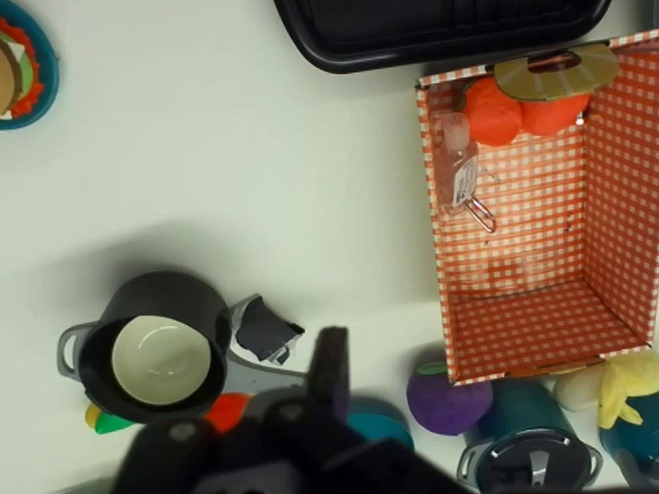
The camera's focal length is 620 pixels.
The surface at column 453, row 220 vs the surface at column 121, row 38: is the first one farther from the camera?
Yes.

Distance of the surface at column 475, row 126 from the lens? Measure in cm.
Roughly 47.2 cm from the viewpoint.

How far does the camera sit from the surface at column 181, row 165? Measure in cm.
The surface at column 181, row 165 sits about 52.1 cm away.

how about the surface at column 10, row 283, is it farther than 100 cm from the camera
No.

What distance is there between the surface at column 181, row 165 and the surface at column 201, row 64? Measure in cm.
Best guess: 8.2 cm.

